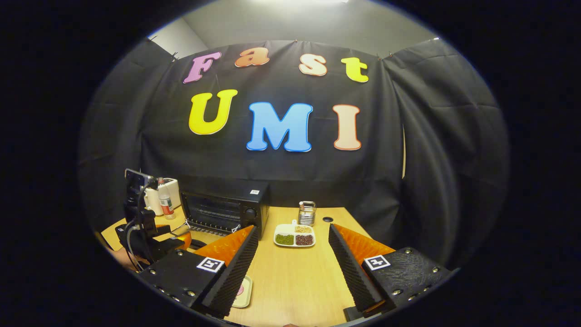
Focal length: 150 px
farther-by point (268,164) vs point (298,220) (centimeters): 15
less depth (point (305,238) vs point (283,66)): point (305,238)
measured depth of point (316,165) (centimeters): 74
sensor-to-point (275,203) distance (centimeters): 76
